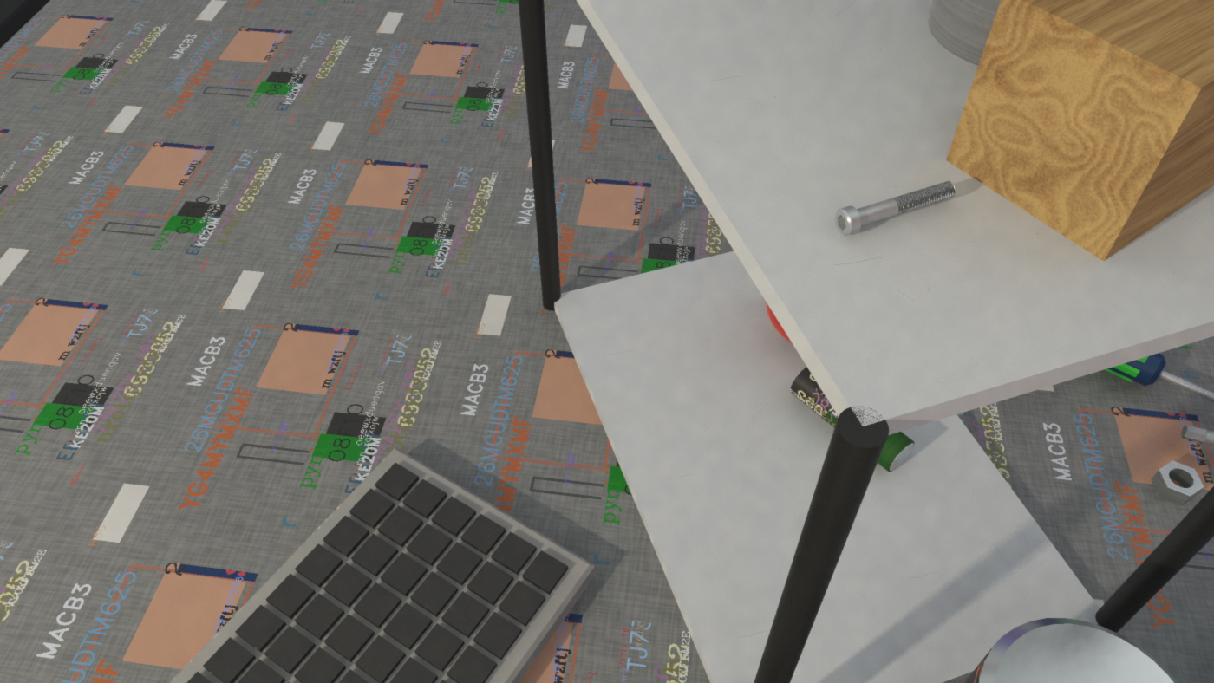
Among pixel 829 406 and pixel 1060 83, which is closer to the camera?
pixel 1060 83

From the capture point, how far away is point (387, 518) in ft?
1.519

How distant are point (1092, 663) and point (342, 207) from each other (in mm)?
525

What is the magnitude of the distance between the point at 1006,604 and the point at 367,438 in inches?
13.54

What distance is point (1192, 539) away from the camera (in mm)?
368

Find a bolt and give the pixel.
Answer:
[890,207]

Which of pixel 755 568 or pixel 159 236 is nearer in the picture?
pixel 755 568

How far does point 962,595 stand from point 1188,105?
0.297 m

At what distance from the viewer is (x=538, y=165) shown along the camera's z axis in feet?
1.619

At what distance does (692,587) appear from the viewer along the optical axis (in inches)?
17.66

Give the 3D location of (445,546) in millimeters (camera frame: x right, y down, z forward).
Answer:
(-80, 101, 453)

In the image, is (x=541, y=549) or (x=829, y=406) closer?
(x=541, y=549)

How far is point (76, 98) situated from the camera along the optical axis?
734 mm

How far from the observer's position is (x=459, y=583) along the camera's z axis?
0.443m

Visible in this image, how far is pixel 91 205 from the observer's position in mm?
648

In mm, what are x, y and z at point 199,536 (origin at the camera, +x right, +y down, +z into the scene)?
(-212, 101, 476)

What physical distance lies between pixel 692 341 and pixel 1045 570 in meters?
0.224

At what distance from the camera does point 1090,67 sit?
0.226 m
